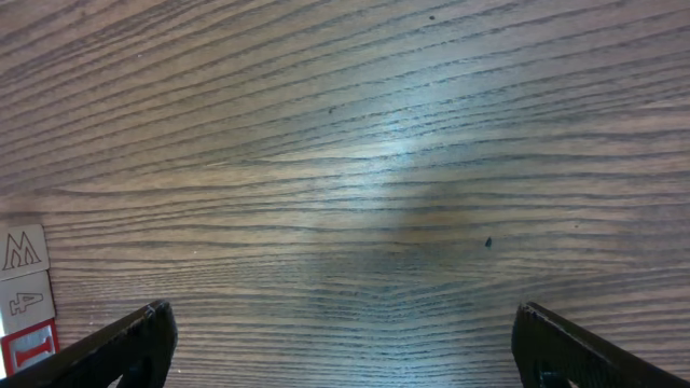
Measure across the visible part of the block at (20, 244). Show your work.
Physical span ≈ 3.0 cm
Edges: (17, 226), (25, 274)
Apparent span = √((25 − 17)² + (274 − 226)²) = 49 px
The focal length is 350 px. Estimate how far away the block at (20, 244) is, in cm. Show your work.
Depth = focal length × physical span / apparent span = 350 × 3.0 / 49 = 21.4 cm
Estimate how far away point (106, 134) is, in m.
0.208
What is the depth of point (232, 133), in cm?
19.2
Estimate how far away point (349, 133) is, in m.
0.179
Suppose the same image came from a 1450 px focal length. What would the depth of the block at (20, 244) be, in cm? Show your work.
Depth = focal length × physical span / apparent span = 1450 × 3.0 / 49 = 88.8 cm
